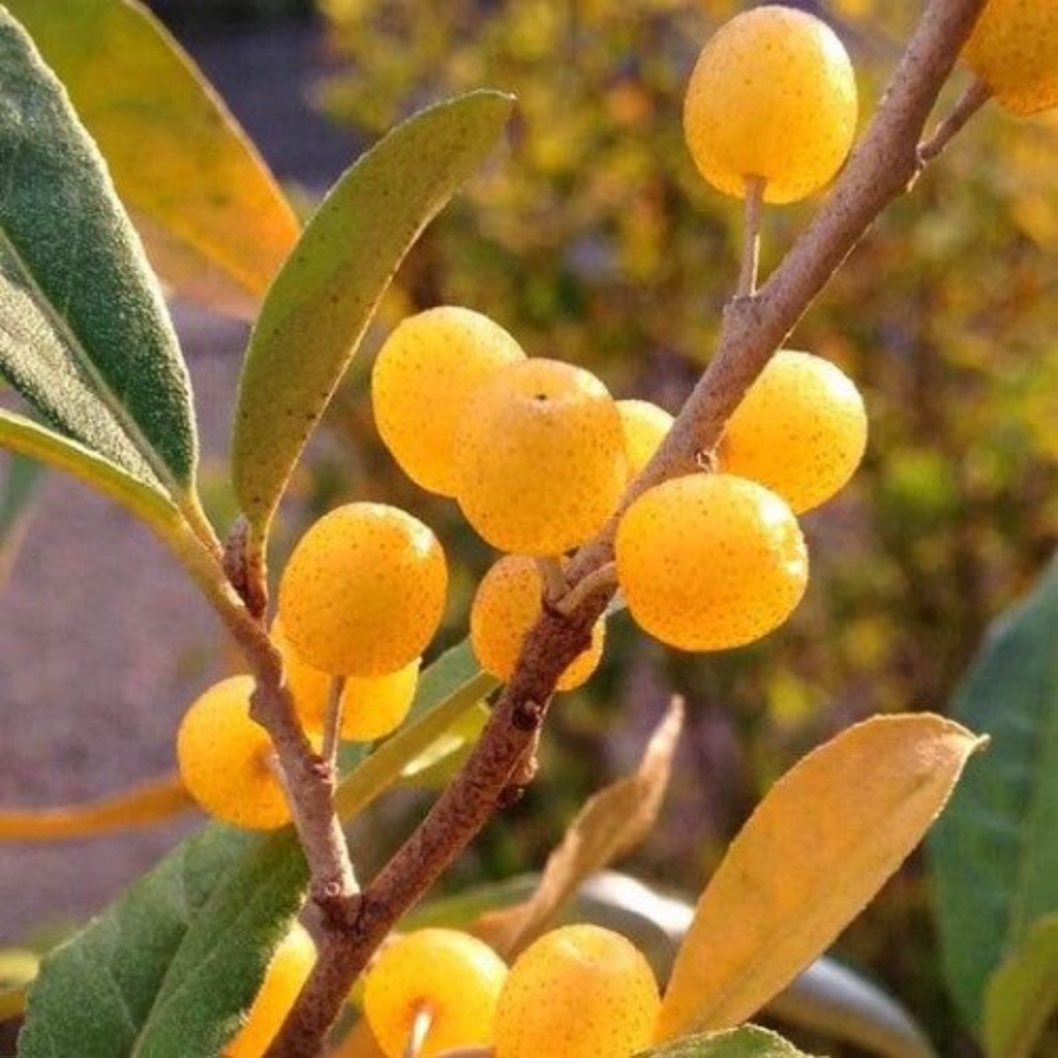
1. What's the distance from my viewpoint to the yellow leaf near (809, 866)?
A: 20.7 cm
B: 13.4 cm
B: 13.4 cm
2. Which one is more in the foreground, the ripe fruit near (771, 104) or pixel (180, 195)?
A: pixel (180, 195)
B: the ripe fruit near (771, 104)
B: the ripe fruit near (771, 104)
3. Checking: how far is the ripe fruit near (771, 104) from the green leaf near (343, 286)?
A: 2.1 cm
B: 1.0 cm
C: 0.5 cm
A: 2.1 cm
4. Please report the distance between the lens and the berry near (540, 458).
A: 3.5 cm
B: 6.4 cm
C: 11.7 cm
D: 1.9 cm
C: 11.7 cm
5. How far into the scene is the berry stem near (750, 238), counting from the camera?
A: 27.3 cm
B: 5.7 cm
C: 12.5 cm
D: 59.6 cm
C: 12.5 cm
